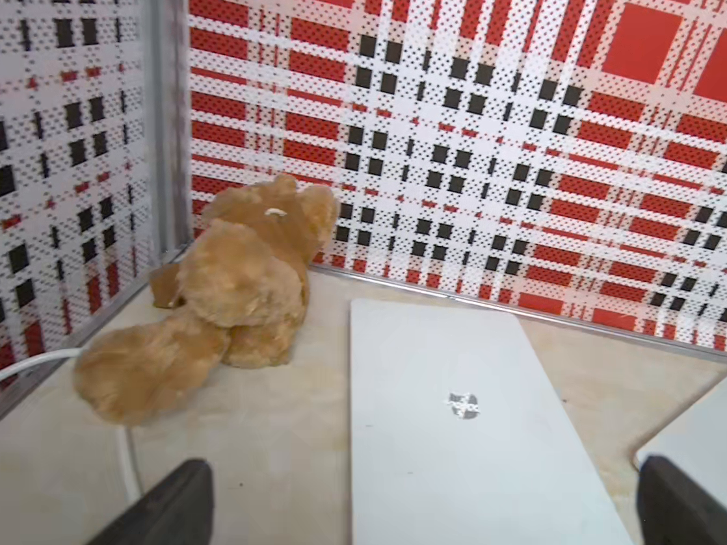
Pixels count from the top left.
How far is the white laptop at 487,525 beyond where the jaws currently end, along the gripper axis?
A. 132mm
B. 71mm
A

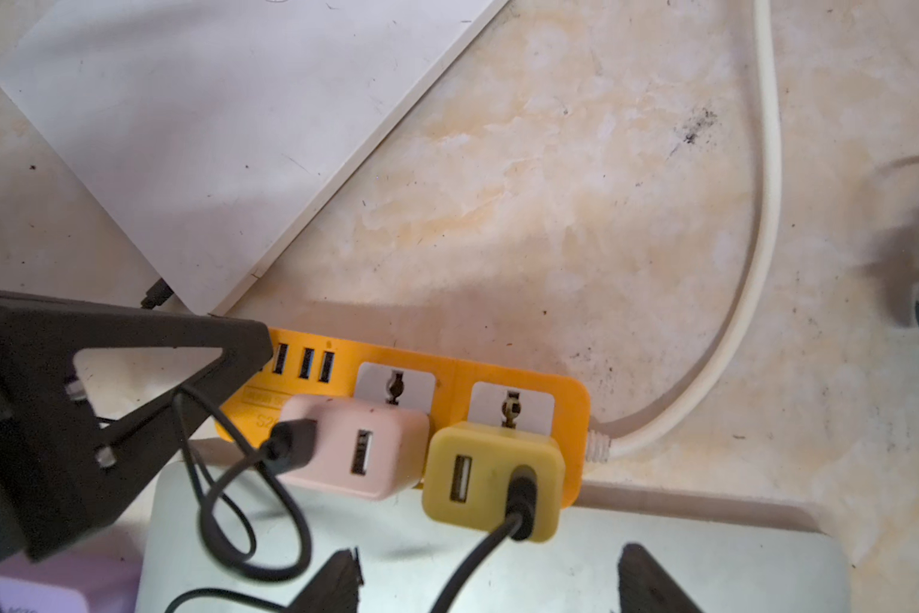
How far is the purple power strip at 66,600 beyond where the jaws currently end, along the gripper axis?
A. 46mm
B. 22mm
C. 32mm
A

